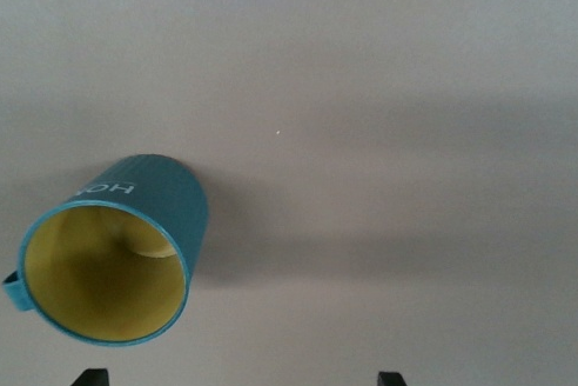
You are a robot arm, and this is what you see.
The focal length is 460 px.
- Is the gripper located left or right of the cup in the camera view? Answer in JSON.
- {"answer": "right"}
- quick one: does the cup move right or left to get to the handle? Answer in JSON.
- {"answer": "left"}
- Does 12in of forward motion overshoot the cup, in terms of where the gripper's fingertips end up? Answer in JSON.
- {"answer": true}
